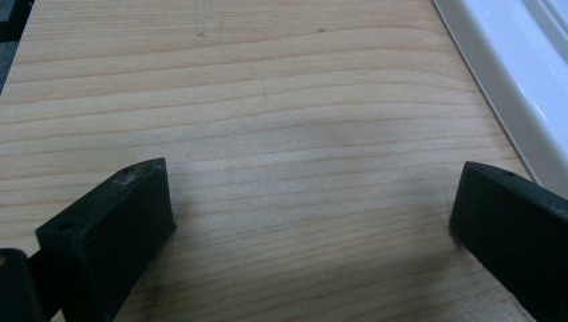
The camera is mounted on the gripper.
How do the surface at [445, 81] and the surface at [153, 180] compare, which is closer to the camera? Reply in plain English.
Closer: the surface at [153, 180]
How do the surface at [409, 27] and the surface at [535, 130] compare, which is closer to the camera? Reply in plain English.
Closer: the surface at [535, 130]
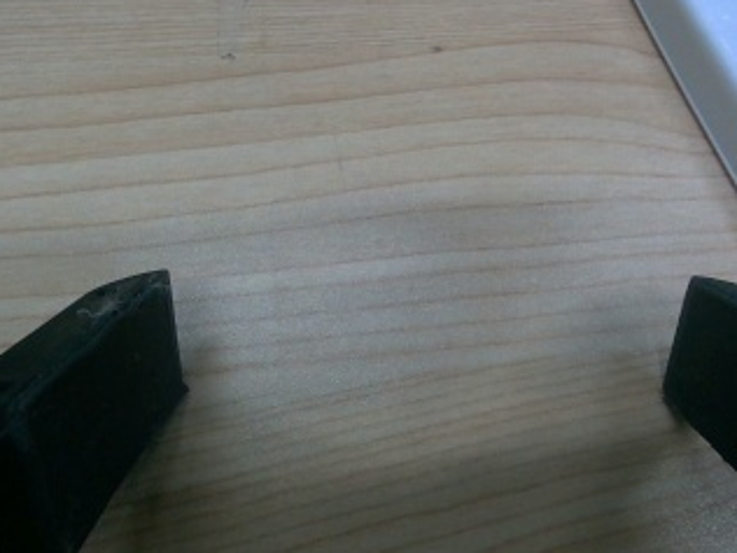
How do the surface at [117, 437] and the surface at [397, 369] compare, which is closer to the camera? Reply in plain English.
Closer: the surface at [117, 437]
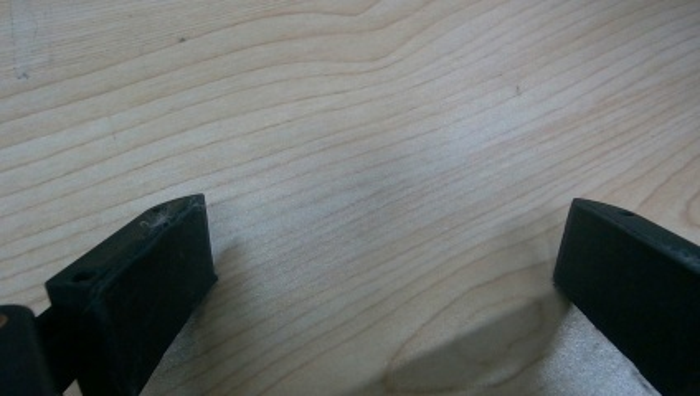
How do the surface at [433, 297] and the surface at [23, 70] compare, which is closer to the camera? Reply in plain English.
Closer: the surface at [433, 297]
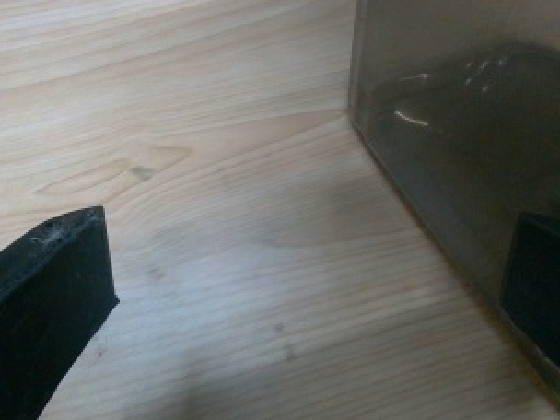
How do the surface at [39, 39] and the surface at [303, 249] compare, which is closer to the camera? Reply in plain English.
Closer: the surface at [303, 249]
